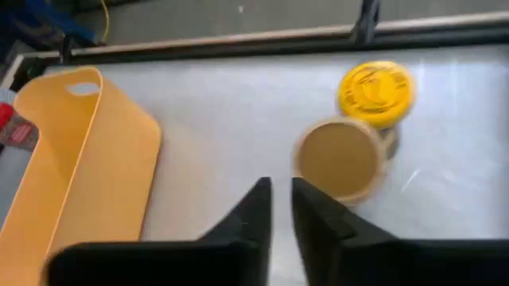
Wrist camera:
If this photo were flipped horizontally, would the yellow-lidded jar seen at (375, 91) appear on the left or right side of the gripper? left
If each object's y is its pixel distance from the top edge of the image, which is nearer zero, the yellow-lidded jar seen at (375, 91) or the tan-lidded jar seen at (343, 160)? the yellow-lidded jar
